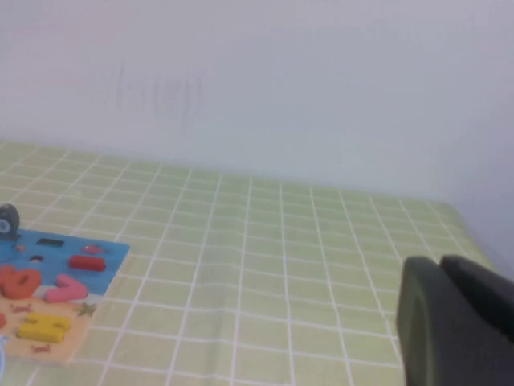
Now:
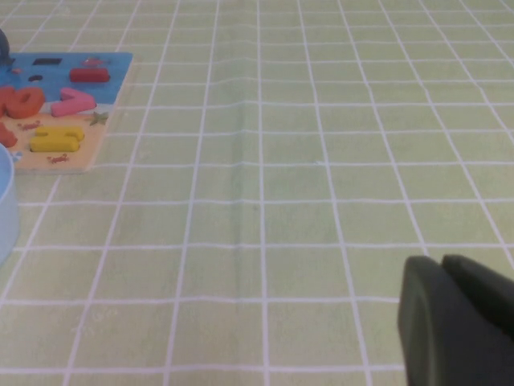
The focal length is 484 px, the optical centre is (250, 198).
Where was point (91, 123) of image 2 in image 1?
[79, 313]
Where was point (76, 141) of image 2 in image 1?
[62, 332]
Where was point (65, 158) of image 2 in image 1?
[48, 348]
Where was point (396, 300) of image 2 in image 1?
out of view
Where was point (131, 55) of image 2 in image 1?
[128, 246]
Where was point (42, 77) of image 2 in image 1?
[42, 258]
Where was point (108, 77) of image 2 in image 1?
[104, 267]
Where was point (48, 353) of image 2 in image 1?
out of view
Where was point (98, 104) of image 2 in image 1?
[89, 293]
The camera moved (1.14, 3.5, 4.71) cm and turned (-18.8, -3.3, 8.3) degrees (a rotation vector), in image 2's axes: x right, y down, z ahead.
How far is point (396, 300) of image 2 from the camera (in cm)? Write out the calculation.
In image 1: out of view, so can't triangulate
Depth by eye ≈ 26.1 cm
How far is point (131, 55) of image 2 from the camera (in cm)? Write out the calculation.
In image 1: (128, 246)
Lens distortion: small
Corrected for the turn = (128, 246) rotated by (18.8, 3.3, -8.3) degrees = (152, 101)
Shift in y = 101 - 55 = 46 px
Pixels from centre = 101 - 198 = -97 px
Depth = (focal length × move down - pixels from centre × move ahead) / shift = (484 × 3.5 - (-97) × 4.71) / 46 = (1694 - (-456.87)) / 46 = 2150.87 / 46 = 46.8 cm
